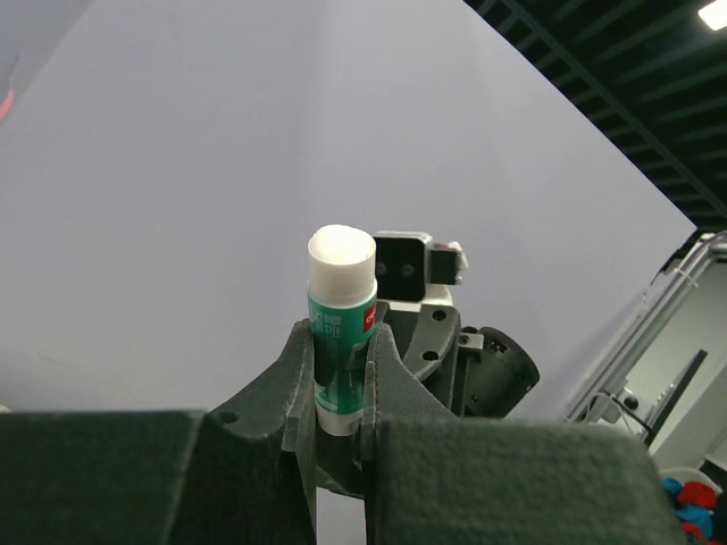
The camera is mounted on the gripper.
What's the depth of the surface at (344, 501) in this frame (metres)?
0.797
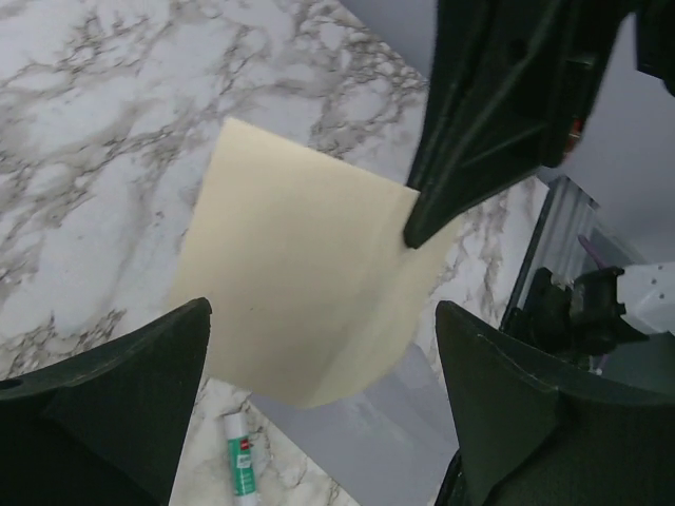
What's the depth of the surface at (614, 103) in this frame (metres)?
0.603
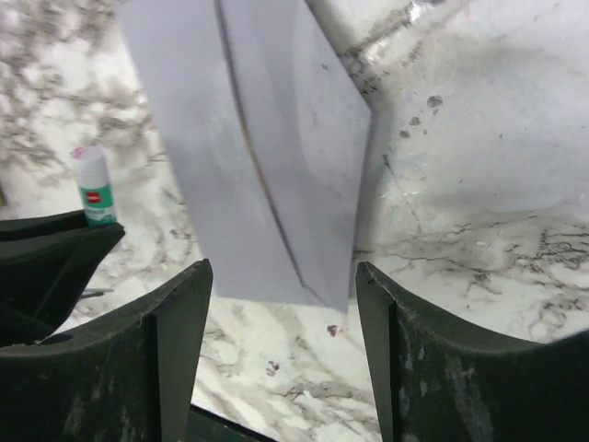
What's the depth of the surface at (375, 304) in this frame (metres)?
0.116
